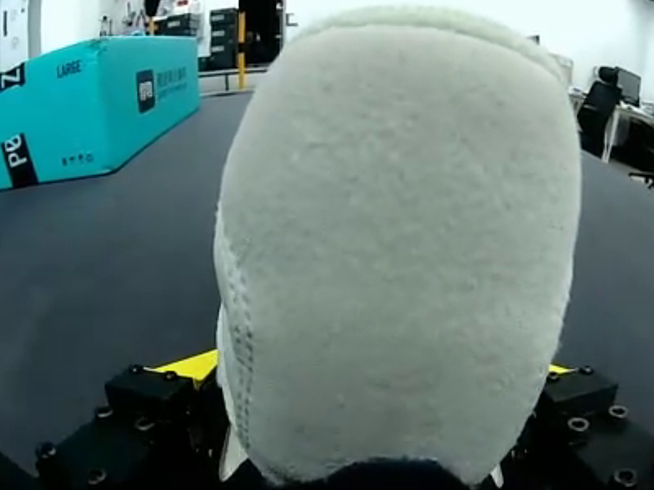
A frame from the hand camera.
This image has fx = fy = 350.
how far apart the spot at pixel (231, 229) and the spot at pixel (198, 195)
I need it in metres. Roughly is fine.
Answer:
0.25 metres
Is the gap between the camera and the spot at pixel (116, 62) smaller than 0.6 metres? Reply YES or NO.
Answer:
YES
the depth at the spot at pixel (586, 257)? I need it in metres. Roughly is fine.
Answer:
0.19 metres
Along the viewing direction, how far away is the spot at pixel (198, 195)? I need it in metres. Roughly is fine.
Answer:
0.28 metres
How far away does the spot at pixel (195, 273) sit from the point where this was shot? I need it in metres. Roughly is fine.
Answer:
0.19 metres
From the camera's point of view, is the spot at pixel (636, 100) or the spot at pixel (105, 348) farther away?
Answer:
the spot at pixel (636, 100)
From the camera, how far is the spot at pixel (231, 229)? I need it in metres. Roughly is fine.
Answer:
0.05 metres
